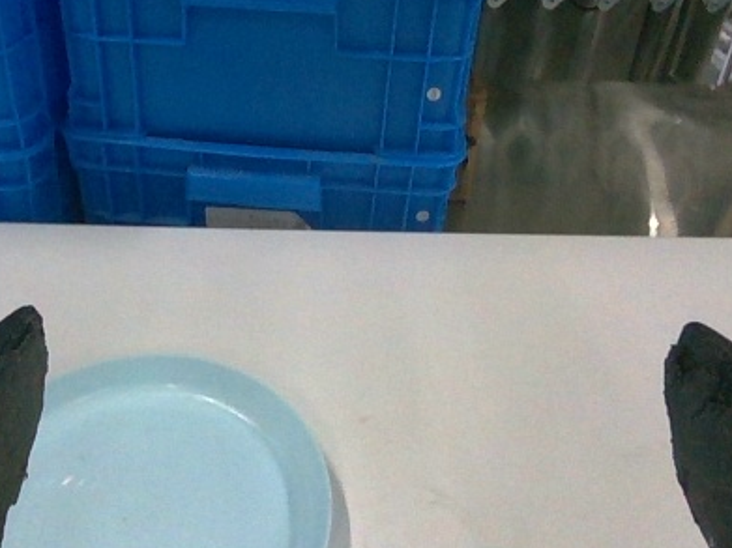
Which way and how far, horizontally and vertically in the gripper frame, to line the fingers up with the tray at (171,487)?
It's 6.8 centimeters to the left and 25.2 centimeters down.
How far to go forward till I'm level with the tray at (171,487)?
Roughly 16.3 centimeters.
